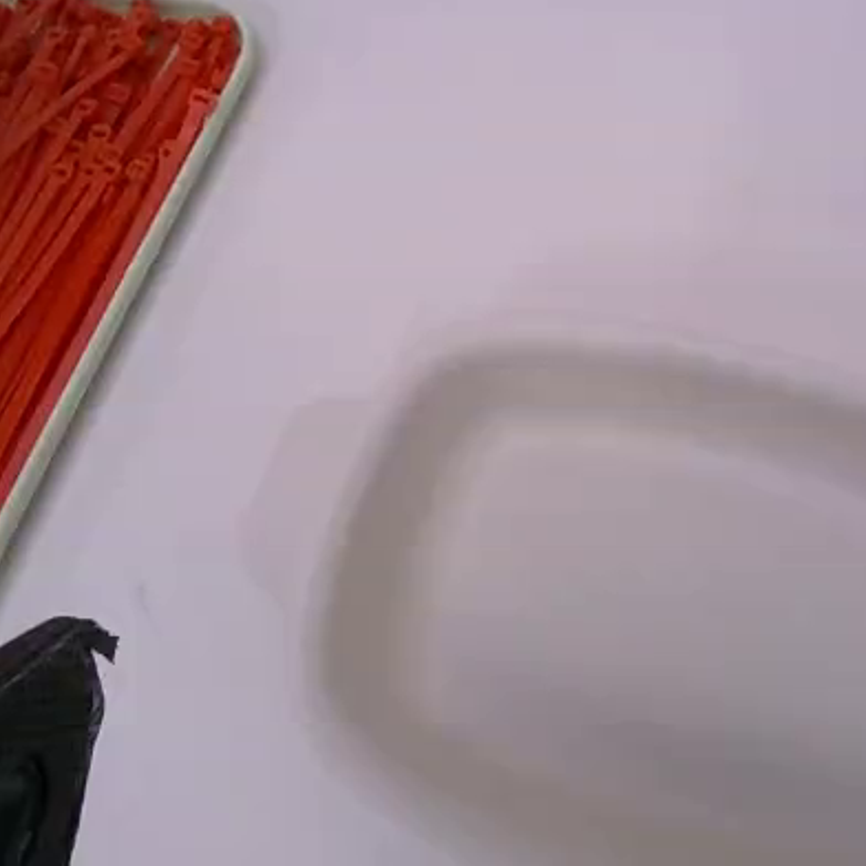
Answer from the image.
how much further does the gripper need to advance to be level with the shallow white dish @ [668, 560]
In inches, please. Return JSON.
Answer:
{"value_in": 5.5}
In which direction and by how much should the end effector translate sideways to align with the shallow white dish @ [668, 560]? In inches, please. Return JSON. Use signs: + is right.
Answer:
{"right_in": 1.8}
